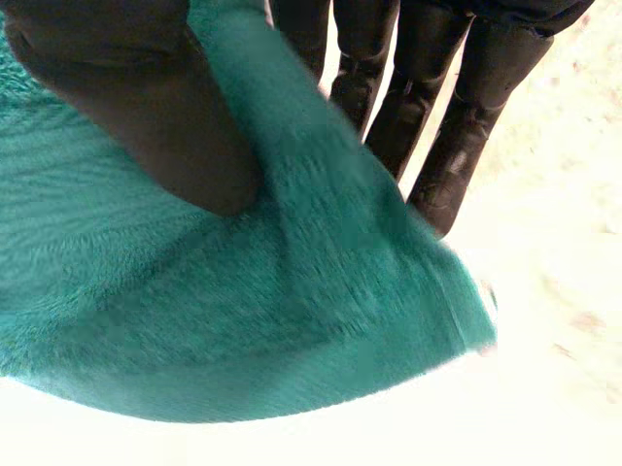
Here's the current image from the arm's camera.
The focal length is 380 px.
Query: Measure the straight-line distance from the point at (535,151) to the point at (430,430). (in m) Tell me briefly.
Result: approx 0.414 m
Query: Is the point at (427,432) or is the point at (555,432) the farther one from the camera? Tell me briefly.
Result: That's the point at (555,432).
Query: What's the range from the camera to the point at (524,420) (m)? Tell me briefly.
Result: The camera is 0.584 m from the point at (524,420).
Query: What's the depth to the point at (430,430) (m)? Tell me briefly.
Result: It's roughly 0.441 m from the lens.
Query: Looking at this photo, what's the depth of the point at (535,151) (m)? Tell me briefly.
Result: The depth is 0.558 m.
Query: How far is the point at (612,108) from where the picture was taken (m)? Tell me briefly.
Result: Looks like 0.501 m.
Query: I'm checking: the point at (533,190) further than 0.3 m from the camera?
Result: Yep.
